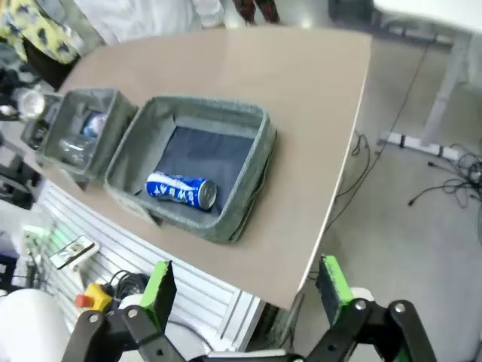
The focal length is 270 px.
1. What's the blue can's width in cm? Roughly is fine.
5
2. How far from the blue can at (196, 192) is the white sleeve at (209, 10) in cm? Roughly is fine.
82
